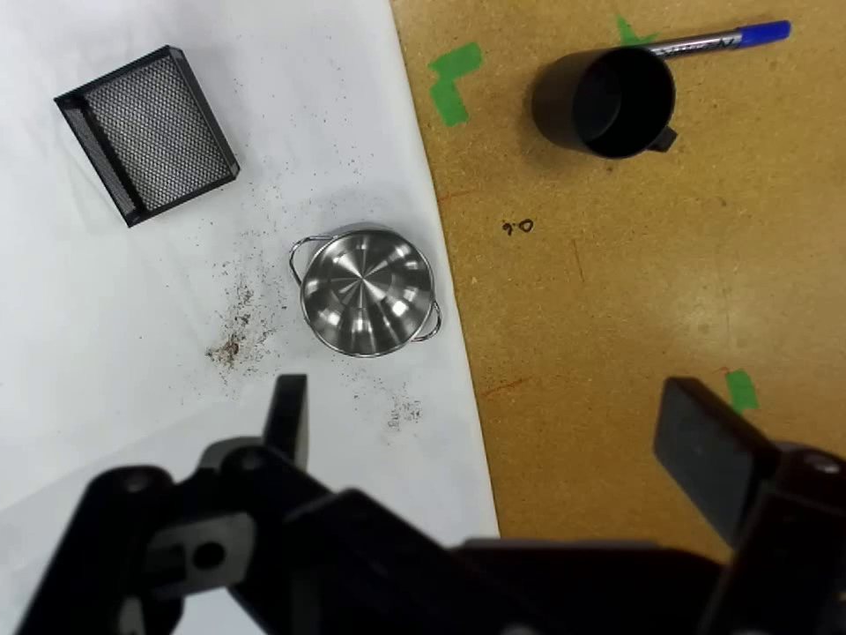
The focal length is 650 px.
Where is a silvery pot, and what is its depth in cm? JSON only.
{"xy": [367, 292], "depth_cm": 61.1}
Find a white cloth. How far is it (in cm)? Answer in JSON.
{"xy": [68, 310], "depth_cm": 61.6}
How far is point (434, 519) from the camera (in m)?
0.731
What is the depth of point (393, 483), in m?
0.711
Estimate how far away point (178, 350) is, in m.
0.639
